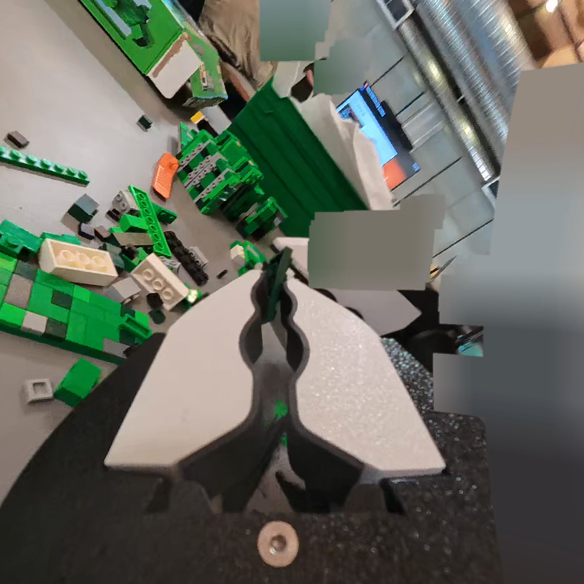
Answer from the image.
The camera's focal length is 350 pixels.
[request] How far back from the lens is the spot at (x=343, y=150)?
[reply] Approx. 49.9 centimeters.
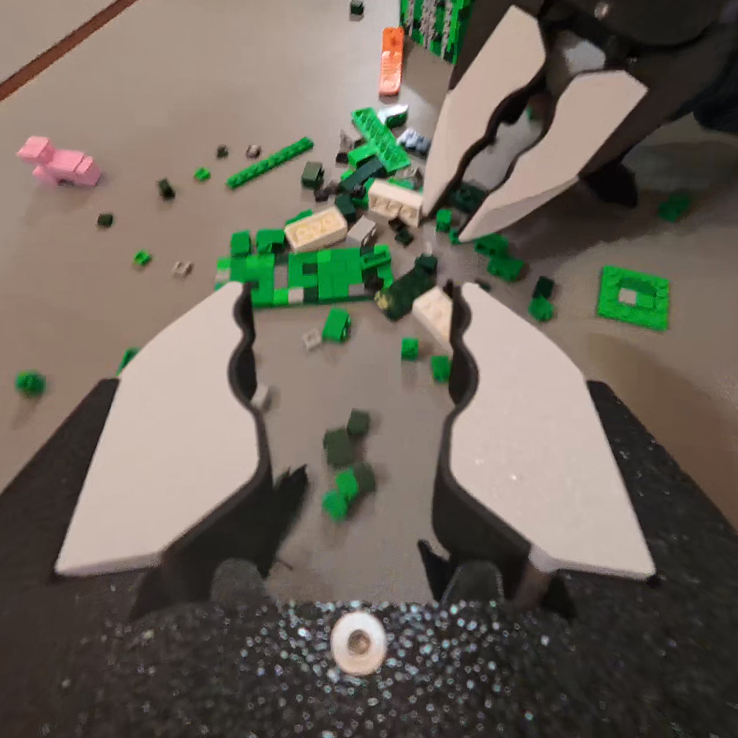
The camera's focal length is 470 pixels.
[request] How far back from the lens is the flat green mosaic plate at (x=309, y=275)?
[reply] Approx. 24.9 centimeters.
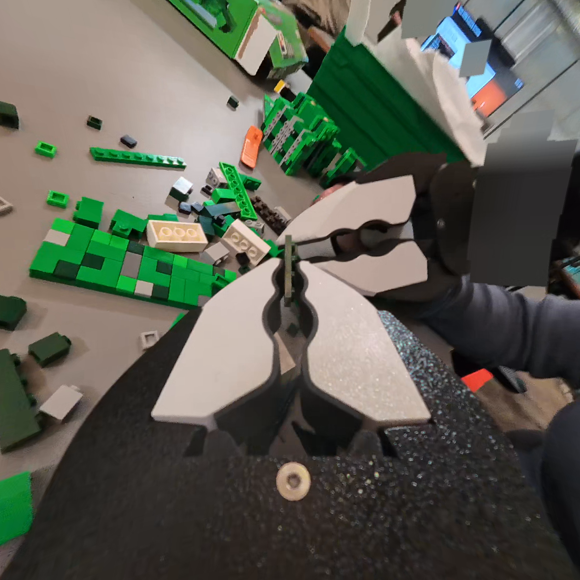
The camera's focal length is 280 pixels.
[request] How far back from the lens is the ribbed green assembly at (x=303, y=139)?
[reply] Approx. 30.2 centimeters.
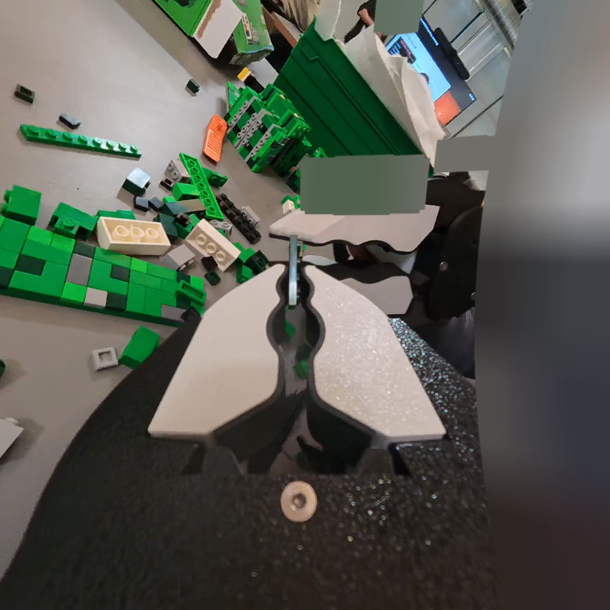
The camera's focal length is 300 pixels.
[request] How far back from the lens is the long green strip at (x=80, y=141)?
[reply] Approx. 16.7 centimeters.
